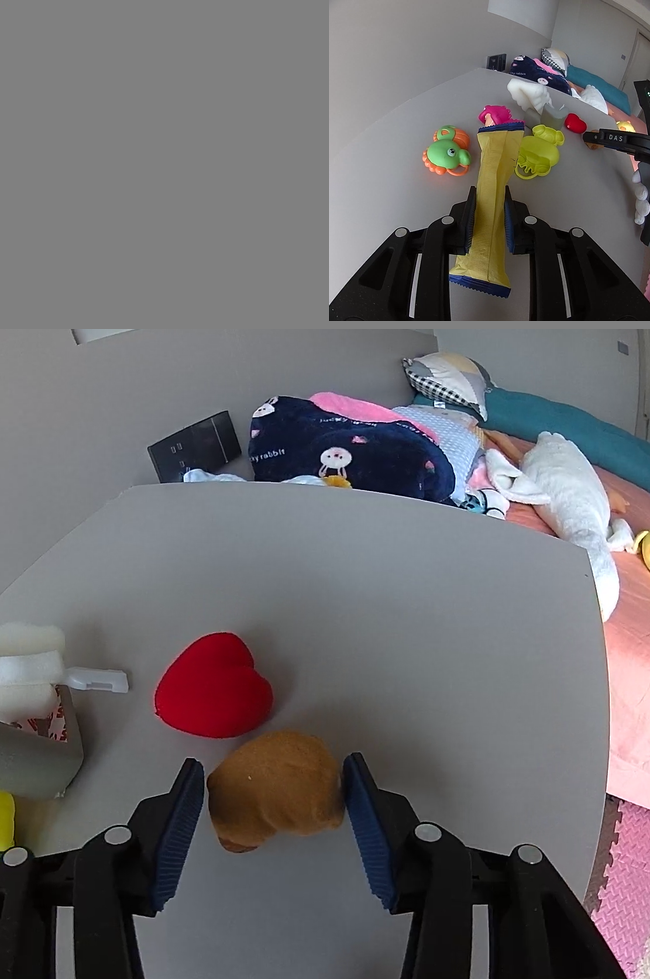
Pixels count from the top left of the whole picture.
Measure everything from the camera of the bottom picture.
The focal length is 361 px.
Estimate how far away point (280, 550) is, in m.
0.221
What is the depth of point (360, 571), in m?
0.194
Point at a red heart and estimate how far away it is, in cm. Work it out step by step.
Pixel: (213, 686)
Opposite edges: (164, 721), (255, 666)
Apparent span = √((255 − 164)² + (721 − 666)²) = 106 px
Real span ≈ 4.3 cm
Distance from the camera = focal length × real span ÷ apparent span = 361 × 4.3 ÷ 106 = 14.6 cm
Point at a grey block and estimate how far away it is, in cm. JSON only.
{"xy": [19, 762], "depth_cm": 10.9}
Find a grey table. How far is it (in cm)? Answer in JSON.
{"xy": [330, 575], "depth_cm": 19.7}
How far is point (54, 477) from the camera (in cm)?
30.4
